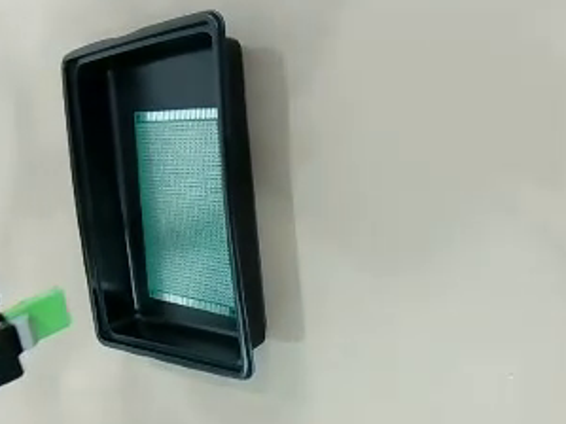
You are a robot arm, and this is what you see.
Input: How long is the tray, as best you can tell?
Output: about 192 millimeters
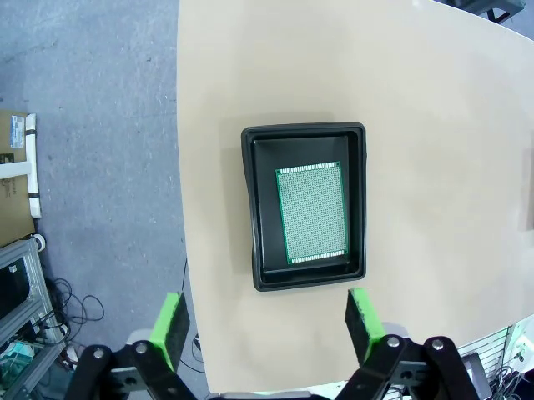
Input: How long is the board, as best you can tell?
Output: about 118 millimeters
